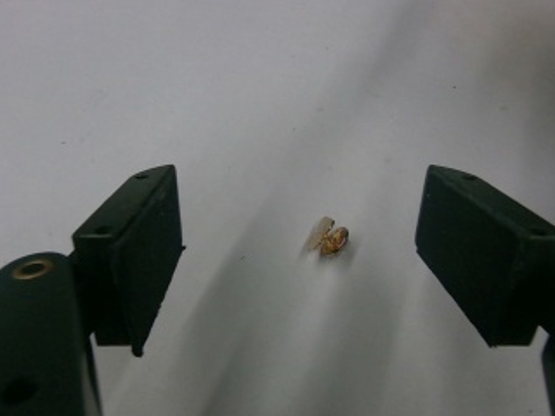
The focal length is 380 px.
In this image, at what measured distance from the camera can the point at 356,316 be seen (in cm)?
11.6

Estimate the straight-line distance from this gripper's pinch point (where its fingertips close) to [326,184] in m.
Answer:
0.033

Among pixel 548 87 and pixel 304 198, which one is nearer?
pixel 304 198

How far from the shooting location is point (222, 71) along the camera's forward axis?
174 mm

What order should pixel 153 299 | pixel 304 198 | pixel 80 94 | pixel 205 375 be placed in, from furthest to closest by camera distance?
pixel 80 94 > pixel 304 198 > pixel 205 375 > pixel 153 299

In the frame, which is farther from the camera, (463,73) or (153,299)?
(463,73)

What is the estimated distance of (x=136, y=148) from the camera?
0.494 ft

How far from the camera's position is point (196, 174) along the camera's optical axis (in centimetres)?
14.4

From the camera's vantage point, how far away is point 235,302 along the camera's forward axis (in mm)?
118

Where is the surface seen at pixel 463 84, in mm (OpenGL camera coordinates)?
(84, 56, -170)

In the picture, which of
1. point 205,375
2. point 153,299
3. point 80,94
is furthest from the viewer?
point 80,94

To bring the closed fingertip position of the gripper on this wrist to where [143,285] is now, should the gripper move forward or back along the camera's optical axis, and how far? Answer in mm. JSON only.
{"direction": "back", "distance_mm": 33}

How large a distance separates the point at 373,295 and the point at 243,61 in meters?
0.123

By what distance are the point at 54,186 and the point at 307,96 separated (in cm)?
10.9

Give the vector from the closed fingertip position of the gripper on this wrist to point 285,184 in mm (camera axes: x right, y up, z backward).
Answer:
(-5, 11, -30)

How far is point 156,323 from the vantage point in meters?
0.115

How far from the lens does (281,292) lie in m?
0.120

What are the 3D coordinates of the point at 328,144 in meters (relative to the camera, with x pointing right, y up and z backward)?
(0.021, 0.025, -0.152)

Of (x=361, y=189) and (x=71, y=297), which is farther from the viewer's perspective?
(x=361, y=189)

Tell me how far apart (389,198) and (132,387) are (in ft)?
0.340

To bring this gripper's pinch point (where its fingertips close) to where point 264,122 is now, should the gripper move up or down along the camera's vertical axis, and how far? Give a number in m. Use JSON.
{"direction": "up", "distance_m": 0.038}

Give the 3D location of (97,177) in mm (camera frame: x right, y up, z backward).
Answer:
(-69, 12, -143)

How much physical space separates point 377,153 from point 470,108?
0.166ft

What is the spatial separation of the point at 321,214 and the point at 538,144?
0.095 metres

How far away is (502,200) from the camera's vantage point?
8.3 cm

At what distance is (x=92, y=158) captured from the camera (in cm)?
14.8

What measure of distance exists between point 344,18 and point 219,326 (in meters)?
0.166
